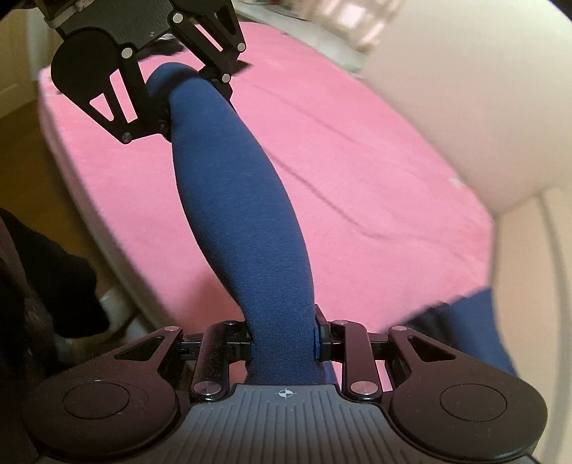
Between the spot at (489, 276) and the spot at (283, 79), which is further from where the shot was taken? spot at (283, 79)
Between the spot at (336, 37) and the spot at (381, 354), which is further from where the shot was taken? spot at (336, 37)
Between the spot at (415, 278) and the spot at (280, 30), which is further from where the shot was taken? spot at (280, 30)
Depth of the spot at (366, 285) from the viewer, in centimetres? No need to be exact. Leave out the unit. 53
